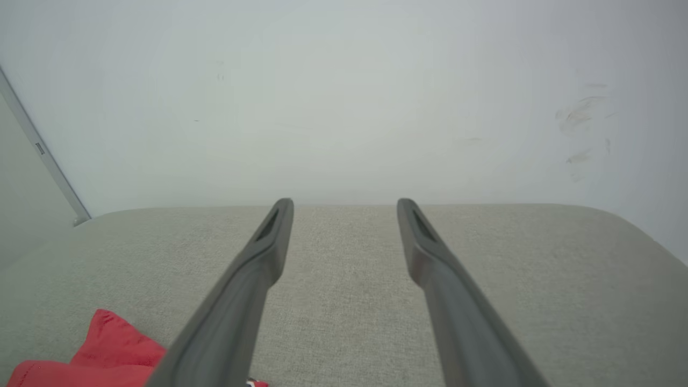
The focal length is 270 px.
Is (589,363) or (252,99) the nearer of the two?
(589,363)

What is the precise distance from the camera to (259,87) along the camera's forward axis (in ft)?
1.946

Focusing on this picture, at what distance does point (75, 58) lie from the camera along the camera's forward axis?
652mm

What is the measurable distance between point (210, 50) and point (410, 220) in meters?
0.660

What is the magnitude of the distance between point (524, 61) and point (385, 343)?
1.742ft

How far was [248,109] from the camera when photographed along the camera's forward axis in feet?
2.040

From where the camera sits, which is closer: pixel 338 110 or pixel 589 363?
pixel 589 363

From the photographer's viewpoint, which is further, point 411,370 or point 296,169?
point 296,169

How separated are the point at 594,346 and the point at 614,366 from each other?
0.019 m

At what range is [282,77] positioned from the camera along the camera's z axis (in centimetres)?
57.3

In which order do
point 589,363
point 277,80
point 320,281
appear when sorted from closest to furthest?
1. point 589,363
2. point 320,281
3. point 277,80

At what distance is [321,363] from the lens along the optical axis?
0.239m

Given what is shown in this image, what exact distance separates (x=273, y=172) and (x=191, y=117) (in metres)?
0.249

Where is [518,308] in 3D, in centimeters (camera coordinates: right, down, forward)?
(17.9, 12.1, 26.4)

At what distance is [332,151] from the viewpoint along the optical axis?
0.628 m

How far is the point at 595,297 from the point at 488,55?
422mm

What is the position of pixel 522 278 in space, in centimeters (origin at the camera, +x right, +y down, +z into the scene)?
(20.5, 10.1, 29.8)

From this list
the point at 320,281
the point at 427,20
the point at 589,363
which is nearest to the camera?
the point at 589,363

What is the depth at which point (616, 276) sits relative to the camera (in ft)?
0.938

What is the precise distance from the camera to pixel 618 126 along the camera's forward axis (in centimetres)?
48.5

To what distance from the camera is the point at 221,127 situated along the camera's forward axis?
0.658 m

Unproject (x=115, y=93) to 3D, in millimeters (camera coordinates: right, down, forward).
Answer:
(-605, -257, 677)

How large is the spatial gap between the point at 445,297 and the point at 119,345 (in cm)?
32.8
